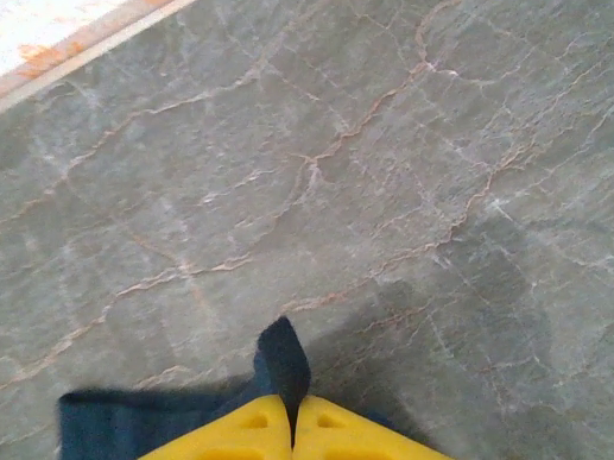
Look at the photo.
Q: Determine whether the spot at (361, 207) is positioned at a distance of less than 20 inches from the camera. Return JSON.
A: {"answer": true}
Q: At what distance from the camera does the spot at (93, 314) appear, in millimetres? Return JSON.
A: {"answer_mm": 206}
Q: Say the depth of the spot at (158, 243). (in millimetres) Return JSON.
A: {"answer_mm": 196}
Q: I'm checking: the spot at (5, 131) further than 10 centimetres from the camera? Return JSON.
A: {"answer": true}
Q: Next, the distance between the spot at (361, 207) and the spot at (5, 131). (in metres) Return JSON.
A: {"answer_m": 0.186}
